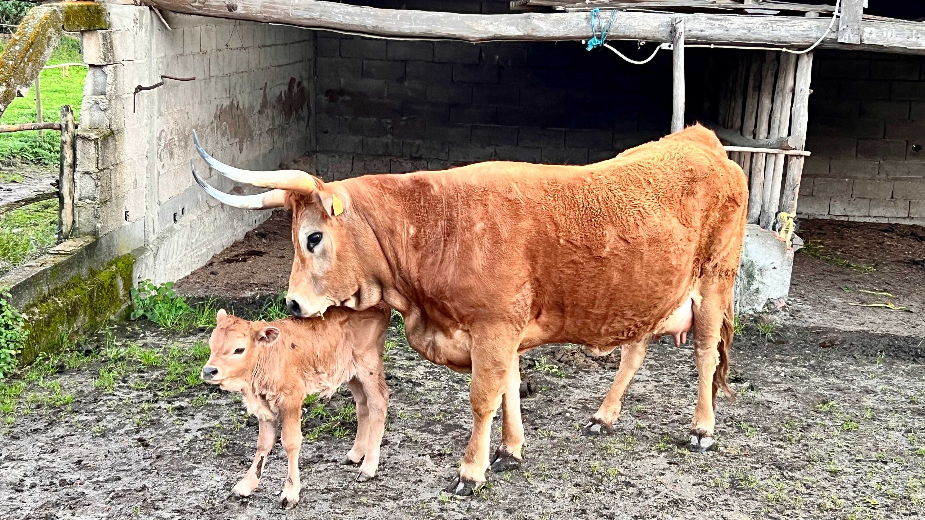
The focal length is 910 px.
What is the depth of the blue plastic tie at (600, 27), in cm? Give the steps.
Opposite edges: (598, 7), (589, 51)
True size ≈ 34.8 cm
Apparent size = √((598 - 589)² + (51 - 7)²) = 45 px
Distance = focal length · true size / apparent size = 910 · 34.8 / 45 = 703.7 cm
